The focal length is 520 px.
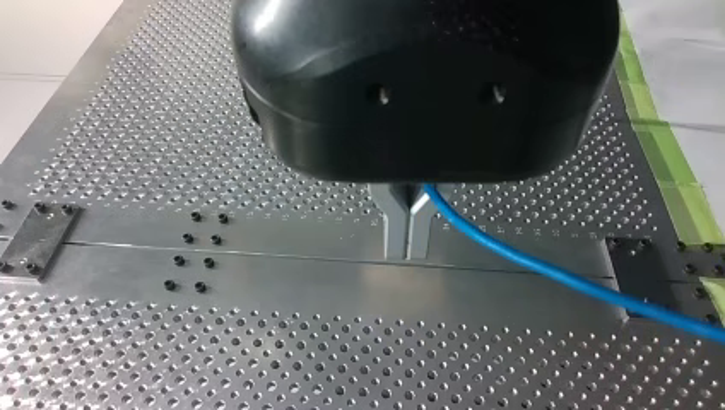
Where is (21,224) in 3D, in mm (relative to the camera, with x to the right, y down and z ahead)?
(-373, 4, 559)

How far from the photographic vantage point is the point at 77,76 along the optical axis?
2.436ft

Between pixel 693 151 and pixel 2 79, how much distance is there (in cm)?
94.9

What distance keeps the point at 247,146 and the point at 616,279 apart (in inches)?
17.75

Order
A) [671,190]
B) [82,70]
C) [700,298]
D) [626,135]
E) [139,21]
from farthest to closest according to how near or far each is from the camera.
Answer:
[139,21] > [82,70] > [626,135] > [671,190] > [700,298]

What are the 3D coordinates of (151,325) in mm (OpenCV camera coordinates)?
(-203, 98, 488)

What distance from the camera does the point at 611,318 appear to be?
50.4 centimetres

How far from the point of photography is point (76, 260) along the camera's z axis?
535 millimetres

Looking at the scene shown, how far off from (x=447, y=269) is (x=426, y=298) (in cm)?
4.3

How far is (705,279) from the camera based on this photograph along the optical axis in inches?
21.04

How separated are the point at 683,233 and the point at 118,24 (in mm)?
855

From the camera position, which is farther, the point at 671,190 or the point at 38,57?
the point at 38,57

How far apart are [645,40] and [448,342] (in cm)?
65.7

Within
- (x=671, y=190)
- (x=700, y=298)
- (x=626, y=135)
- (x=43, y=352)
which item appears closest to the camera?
(x=43, y=352)

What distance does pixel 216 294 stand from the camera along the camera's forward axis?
511mm

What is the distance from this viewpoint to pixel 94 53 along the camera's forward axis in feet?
2.559

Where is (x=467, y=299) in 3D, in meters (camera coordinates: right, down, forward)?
(0.098, 0.078, 0.514)

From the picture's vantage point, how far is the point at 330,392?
449 mm

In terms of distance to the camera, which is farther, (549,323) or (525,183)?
(525,183)

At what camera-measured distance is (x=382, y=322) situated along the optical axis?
0.495 meters

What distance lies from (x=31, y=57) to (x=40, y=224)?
371 millimetres

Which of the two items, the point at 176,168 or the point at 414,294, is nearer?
the point at 414,294

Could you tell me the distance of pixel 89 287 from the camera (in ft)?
1.686
